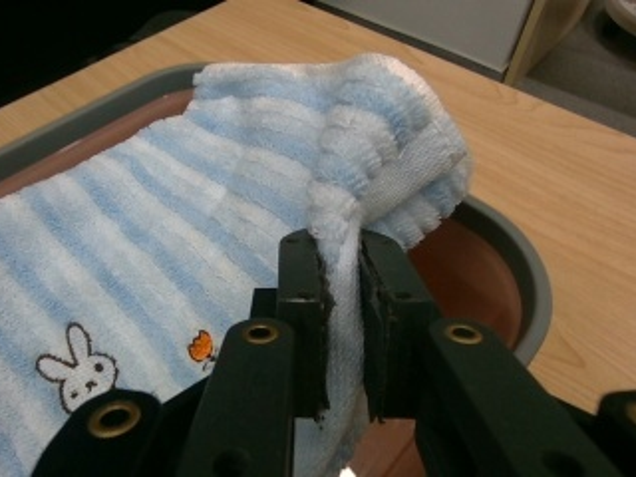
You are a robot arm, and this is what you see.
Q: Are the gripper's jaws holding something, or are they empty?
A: The gripper's jaws are closed on a piece of fabric.
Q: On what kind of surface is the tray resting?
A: A light wood-grain tabletop.
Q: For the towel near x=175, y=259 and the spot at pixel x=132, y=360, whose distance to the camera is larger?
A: the towel near x=175, y=259
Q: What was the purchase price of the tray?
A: The photo does not show its price.
